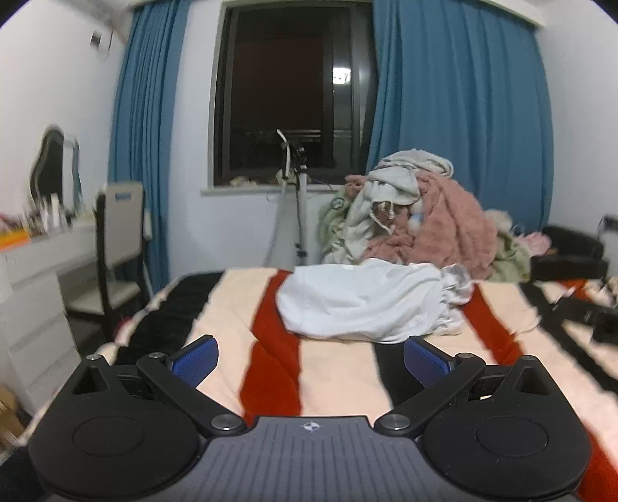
Question: Find a white garment and give the pixel. Don't guess: give "NOT_FOUND" if it isn't shown.
Answer: (363, 305)

Question: please estimate depth for pixel (227, 180)
Give it in centimeters. Tell me briefly.
Answer: Looks like 171.6 cm.

